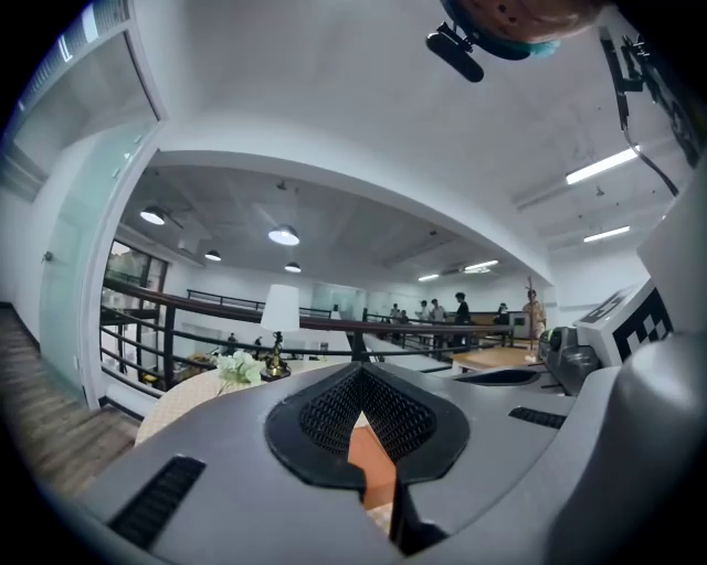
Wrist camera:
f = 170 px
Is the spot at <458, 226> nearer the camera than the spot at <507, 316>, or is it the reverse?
spot at <458, 226>
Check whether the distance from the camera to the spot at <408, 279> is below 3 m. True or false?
false
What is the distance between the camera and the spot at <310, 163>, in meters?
1.13
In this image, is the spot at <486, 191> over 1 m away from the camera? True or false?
true
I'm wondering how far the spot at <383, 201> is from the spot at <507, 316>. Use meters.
3.04
